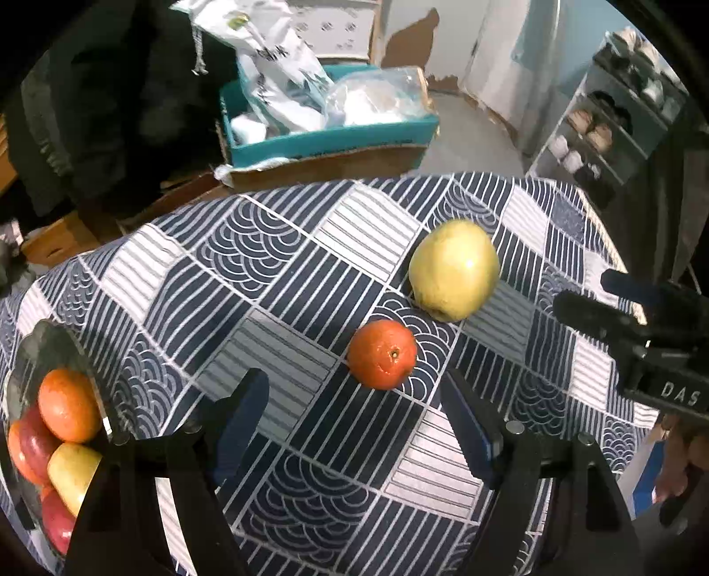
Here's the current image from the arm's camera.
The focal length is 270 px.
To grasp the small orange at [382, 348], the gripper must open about 1.7 in.
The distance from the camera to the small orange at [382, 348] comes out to 6.2 in.
